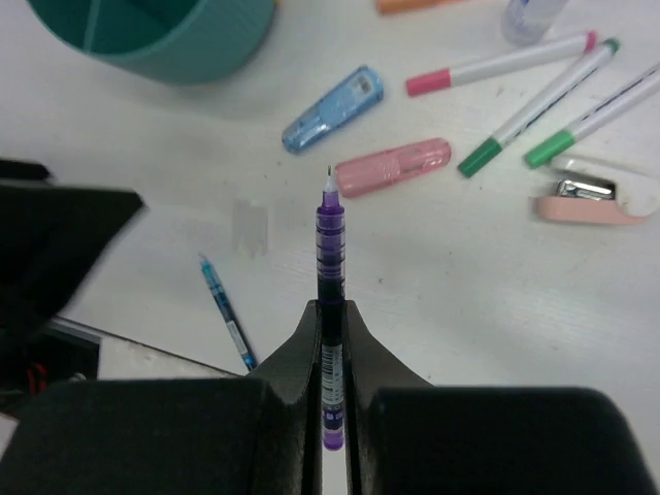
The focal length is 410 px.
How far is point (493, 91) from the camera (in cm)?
28.2
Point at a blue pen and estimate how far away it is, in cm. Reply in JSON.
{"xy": [358, 92], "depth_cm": 28.9}
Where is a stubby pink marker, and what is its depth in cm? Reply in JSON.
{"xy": [361, 175], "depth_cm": 29.7}
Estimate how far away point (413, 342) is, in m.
0.32
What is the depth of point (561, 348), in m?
0.29
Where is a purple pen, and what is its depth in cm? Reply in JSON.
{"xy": [331, 211], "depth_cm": 12.6}
